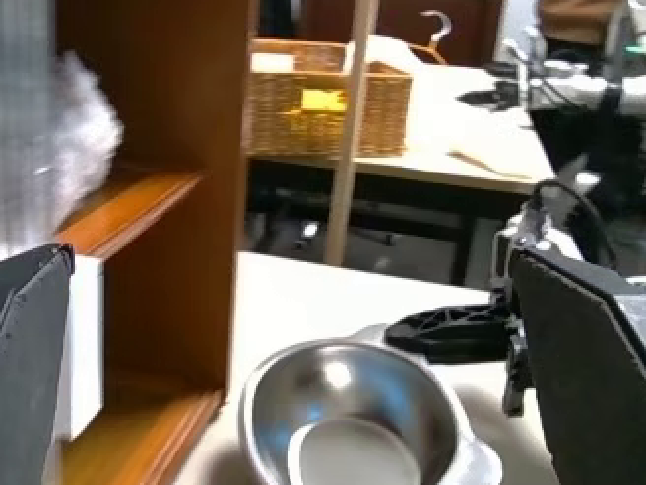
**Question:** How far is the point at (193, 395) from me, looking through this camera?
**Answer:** ~515 mm

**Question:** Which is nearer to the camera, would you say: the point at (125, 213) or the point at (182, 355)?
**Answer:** the point at (125, 213)

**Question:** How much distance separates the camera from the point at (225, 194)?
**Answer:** ~468 mm

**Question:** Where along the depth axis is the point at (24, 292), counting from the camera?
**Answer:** ~87 mm

